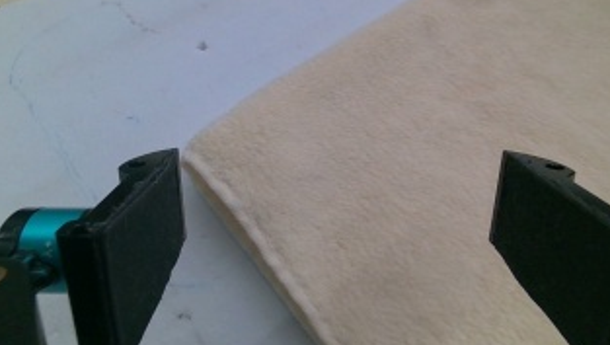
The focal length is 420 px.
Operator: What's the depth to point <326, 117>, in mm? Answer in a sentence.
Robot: Point <326, 117> lies at roughly 200 mm from the camera.
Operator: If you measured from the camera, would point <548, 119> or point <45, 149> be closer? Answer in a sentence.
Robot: Of point <548, 119> and point <45, 149>, the one in front from the camera's view is point <45, 149>.
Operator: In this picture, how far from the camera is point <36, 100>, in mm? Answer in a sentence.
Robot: From where the picture was taken, point <36, 100> is about 205 mm away.
